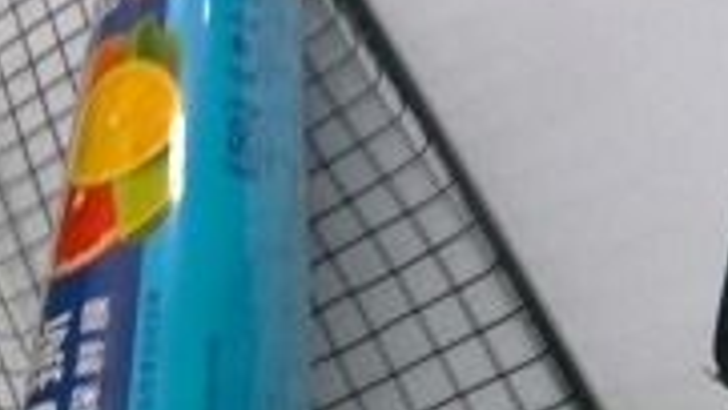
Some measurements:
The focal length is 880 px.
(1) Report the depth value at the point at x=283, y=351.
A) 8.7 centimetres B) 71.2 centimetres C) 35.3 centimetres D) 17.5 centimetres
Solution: D) 17.5 centimetres
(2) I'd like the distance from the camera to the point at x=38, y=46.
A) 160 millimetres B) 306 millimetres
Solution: B) 306 millimetres
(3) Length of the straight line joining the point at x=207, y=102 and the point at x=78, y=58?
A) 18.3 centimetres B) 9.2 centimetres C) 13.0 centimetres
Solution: C) 13.0 centimetres
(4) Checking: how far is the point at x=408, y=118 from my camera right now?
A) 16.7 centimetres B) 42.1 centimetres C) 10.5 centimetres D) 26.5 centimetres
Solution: D) 26.5 centimetres
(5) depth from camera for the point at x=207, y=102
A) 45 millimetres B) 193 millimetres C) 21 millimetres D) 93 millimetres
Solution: B) 193 millimetres
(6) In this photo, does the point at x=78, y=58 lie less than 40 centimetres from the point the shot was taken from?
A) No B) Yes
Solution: B) Yes
